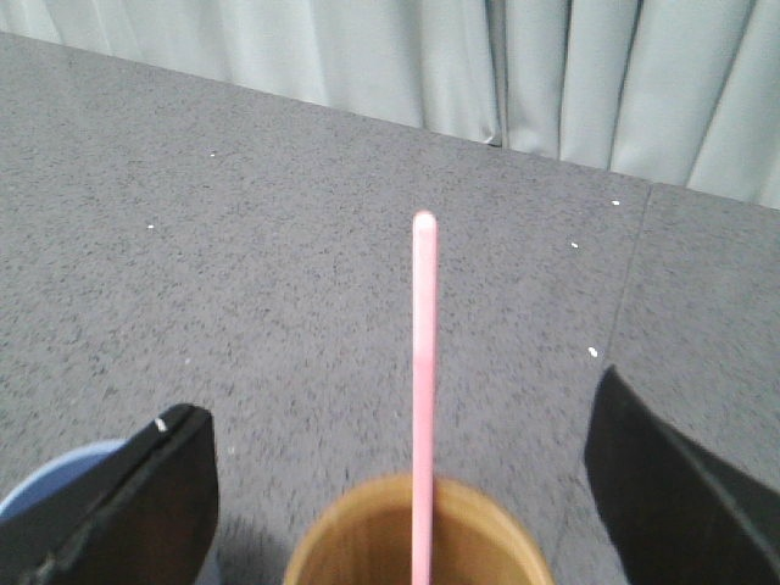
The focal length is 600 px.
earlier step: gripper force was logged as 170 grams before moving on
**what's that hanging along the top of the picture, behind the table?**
a pale curtain

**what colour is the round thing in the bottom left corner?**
it's blue.

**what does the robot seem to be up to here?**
handling a thin stick at a cup

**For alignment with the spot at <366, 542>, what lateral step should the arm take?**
1.1 cm left.

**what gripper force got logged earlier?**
the gripper force was logged as 170 grams.

